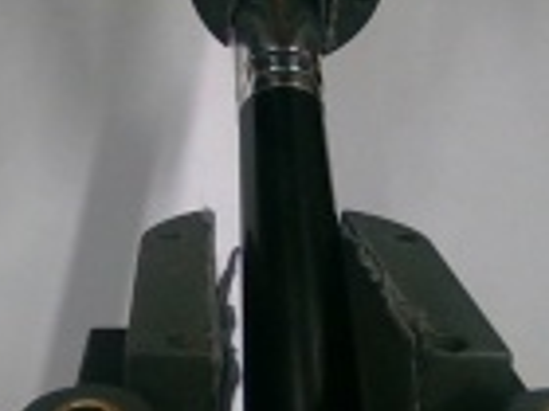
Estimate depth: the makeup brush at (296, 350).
89 mm
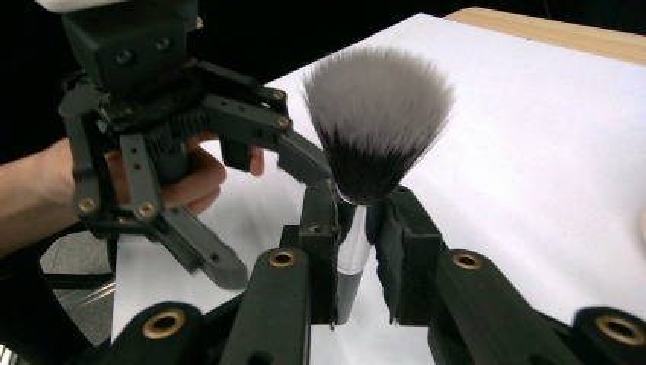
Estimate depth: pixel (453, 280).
61 mm
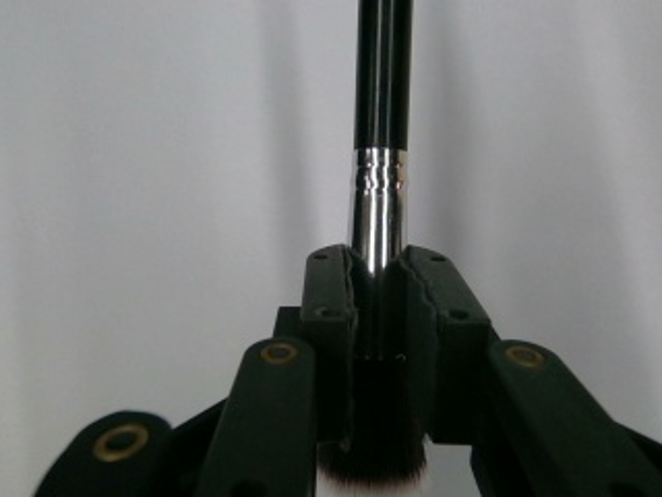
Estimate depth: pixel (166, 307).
158 mm
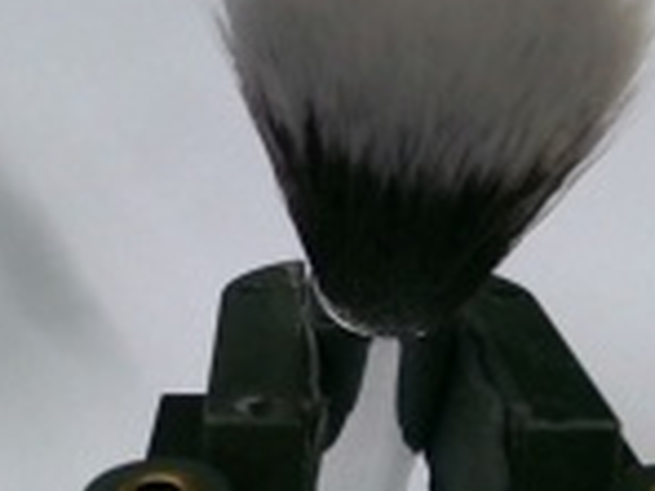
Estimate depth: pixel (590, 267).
307 mm
